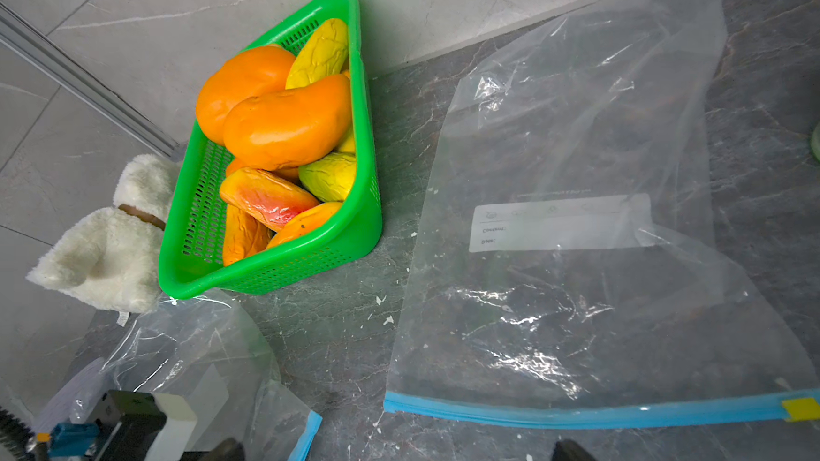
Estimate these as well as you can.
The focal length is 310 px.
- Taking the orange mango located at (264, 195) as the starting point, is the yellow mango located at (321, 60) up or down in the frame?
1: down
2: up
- 2: up
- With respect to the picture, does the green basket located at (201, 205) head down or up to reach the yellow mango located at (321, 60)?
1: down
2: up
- 2: up
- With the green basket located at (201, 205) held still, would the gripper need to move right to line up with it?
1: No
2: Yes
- 1: No
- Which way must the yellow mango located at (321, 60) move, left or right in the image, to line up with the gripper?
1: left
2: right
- 2: right
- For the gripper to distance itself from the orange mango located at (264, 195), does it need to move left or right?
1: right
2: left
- 1: right
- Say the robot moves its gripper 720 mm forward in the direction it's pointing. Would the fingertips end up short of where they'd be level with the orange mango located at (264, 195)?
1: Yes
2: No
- 2: No
